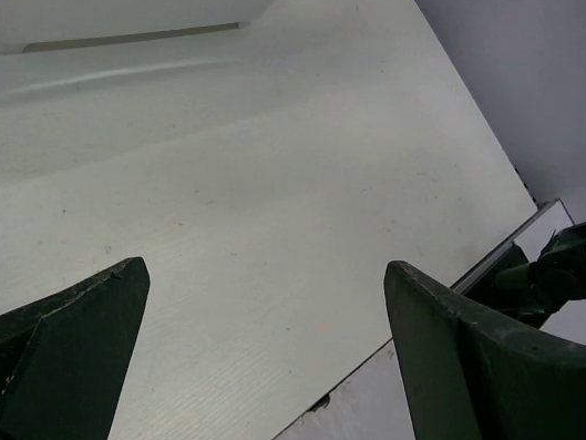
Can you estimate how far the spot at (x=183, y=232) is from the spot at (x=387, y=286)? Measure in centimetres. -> Roughly 26.8 centimetres in a straight line.
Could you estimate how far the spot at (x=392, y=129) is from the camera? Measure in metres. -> 0.596 metres or so.
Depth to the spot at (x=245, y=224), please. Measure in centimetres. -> 42.1 centimetres or so.
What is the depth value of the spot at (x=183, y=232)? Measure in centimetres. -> Estimated at 38.4 centimetres.
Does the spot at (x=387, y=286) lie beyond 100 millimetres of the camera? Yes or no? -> yes
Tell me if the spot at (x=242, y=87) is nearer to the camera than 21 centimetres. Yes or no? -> no
